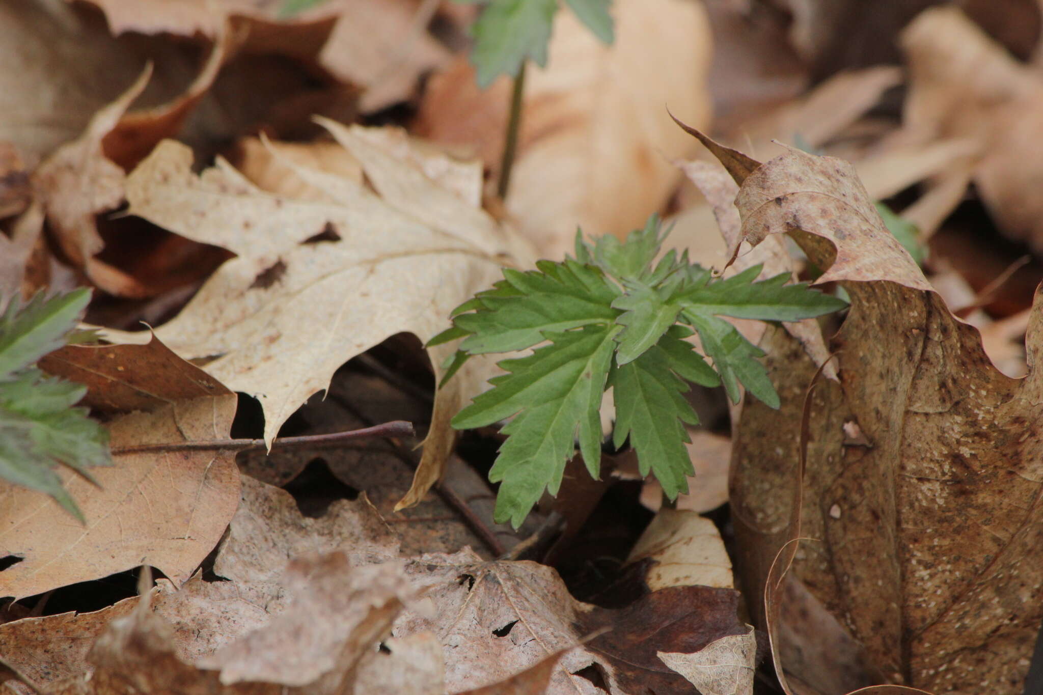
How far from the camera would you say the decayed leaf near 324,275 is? about 301 millimeters
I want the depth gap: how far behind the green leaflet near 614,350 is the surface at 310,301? about 39 millimeters
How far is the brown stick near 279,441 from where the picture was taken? about 263 millimeters
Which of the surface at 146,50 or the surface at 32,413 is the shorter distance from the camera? the surface at 32,413
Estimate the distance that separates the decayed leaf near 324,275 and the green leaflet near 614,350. about 80 millimeters
